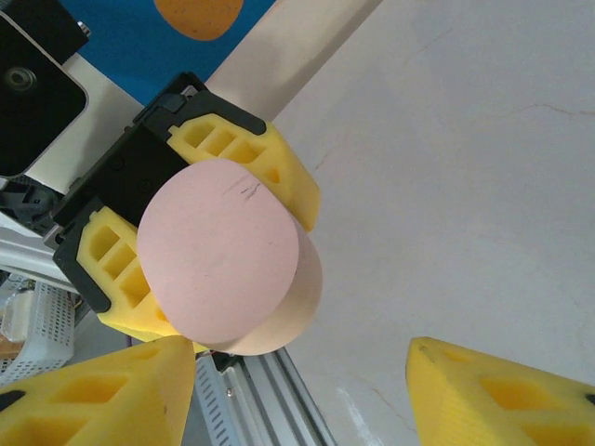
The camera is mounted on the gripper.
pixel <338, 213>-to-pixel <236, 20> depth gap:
14.2 cm
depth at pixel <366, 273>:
43.4 cm
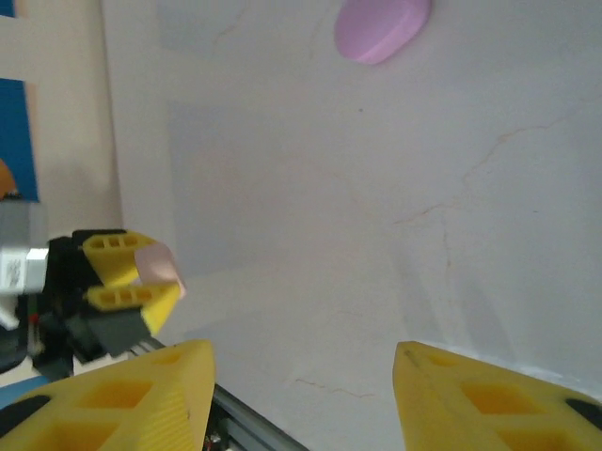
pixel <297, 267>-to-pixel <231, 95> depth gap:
5.2 cm
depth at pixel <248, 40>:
34.8 cm
